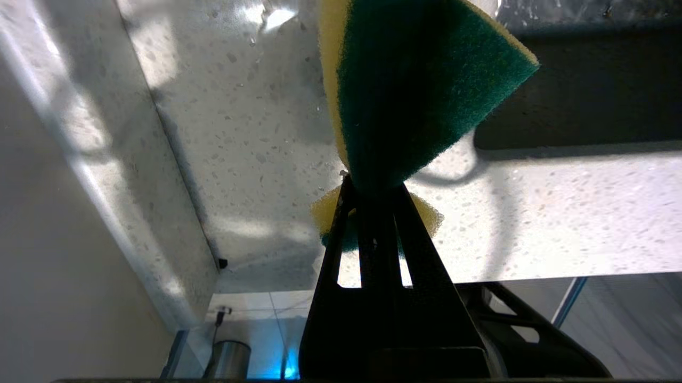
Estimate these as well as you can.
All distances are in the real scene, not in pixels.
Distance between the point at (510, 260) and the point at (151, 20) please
23.9 cm
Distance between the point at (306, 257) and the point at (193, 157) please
9.2 cm
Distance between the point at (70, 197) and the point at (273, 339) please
161.3 cm
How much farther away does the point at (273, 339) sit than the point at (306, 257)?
136.5 cm
